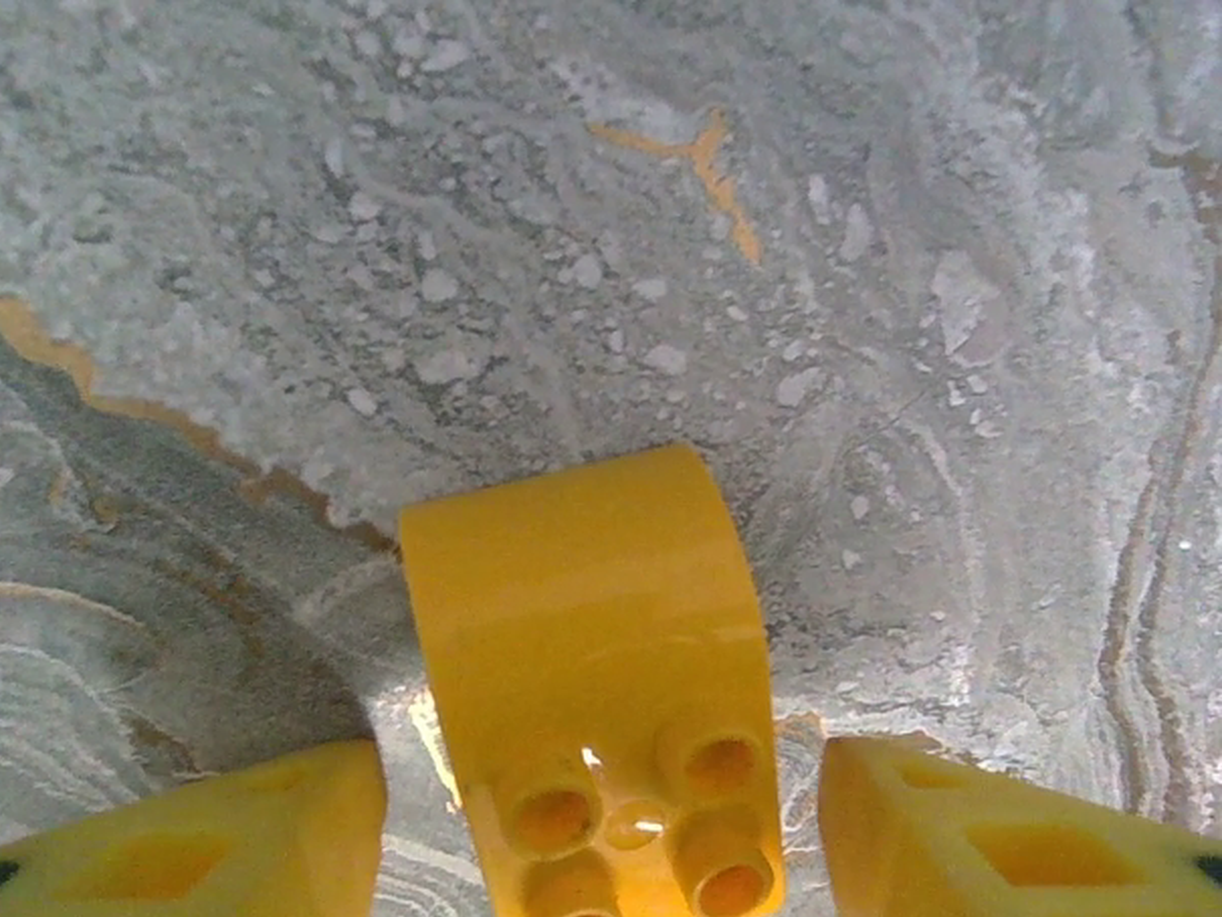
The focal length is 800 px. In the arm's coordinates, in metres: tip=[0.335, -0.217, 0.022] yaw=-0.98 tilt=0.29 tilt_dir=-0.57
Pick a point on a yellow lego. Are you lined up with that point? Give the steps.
Yellow lego: at (586, 689)
Spot straight below the gripper: (596, 784)
Offset right in the image ≈ -0.004 m
Offset up in the image ≈ 0.022 m
Image right, in the arm's axes = (cos(yaw), sin(yaw)) = (cos(-0.98), sin(-0.98)) = (0.557, -0.830)
Image up, in the arm's axes = (-sin(yaw), cos(yaw)) = (0.830, 0.557)
Move = offset right * image right + offset up * image up = -0.004 * (0.557, -0.830) + 0.022 * (0.830, 0.557) = (0.016, 0.016) m
Goal = tip + move = (0.335, -0.217) + (0.016, 0.016) = (0.351, -0.201) m
Length of the move = sqrt(0.016^2 + 0.016^2) = 0.023 m
Lined up (within 0.02 m)? 0.023 >= 0.02, so no
